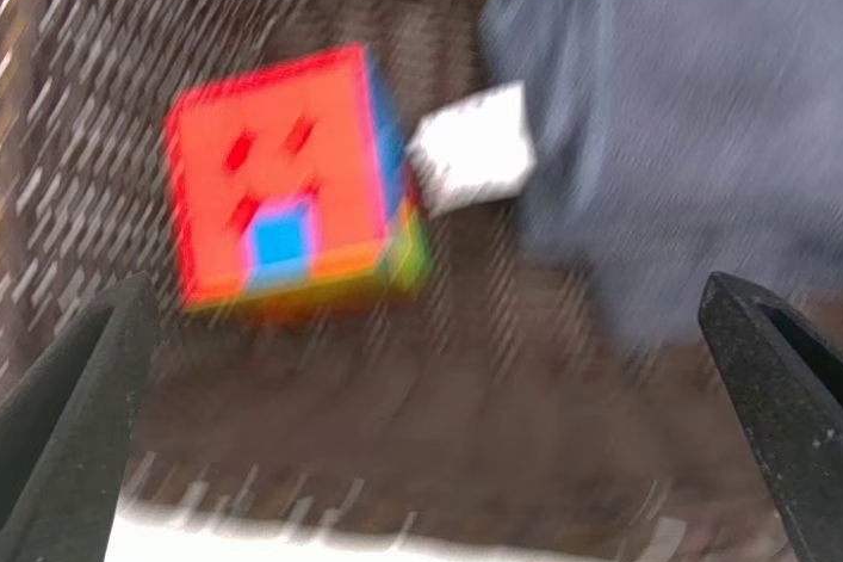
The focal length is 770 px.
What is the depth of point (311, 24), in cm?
28.8
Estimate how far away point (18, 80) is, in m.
0.19
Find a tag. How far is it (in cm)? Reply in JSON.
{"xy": [476, 149], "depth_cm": 23.0}
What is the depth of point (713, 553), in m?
0.15
